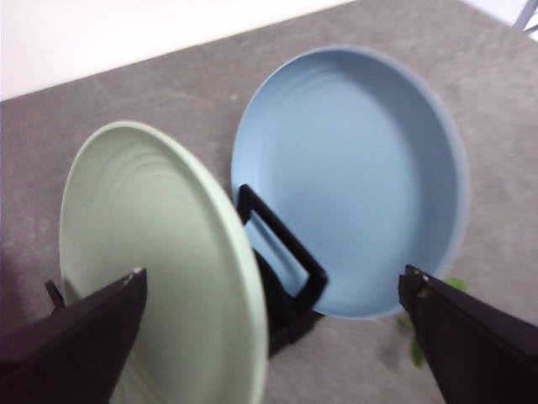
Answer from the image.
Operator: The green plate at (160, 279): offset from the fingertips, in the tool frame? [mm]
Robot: 69 mm left, then 52 mm down, then 85 mm forward
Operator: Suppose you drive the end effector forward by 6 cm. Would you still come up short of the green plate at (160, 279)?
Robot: yes
